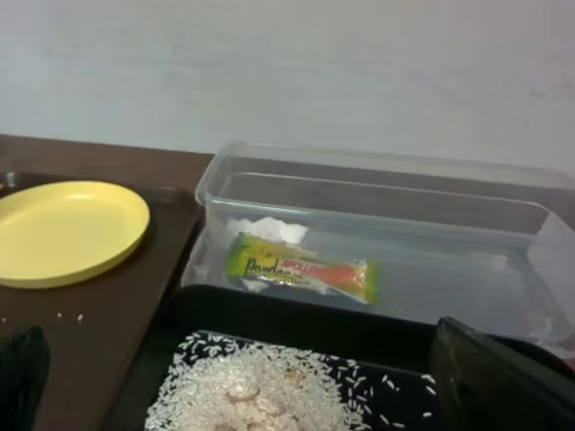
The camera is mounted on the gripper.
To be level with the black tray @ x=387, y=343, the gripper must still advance 0.142 m.
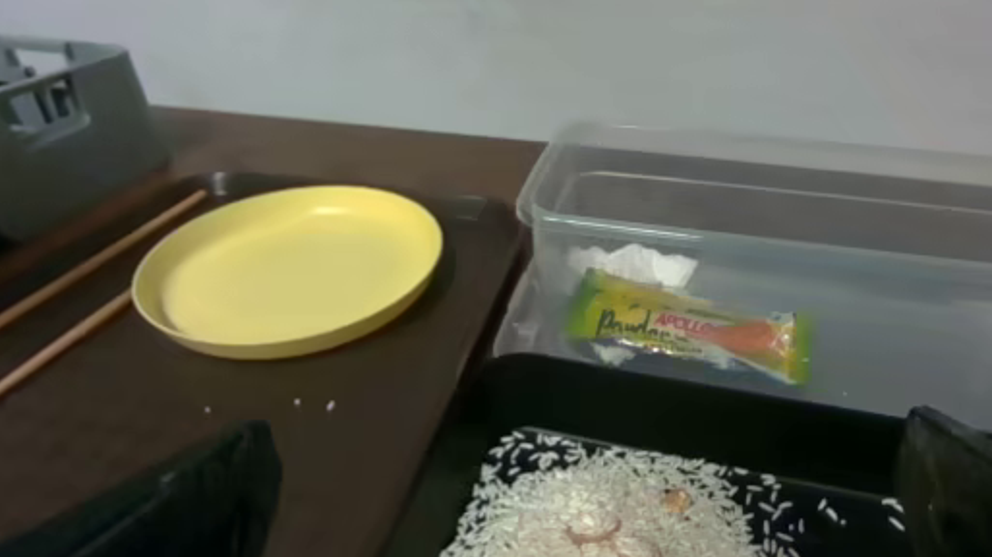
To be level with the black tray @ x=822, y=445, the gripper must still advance 0.142 m.
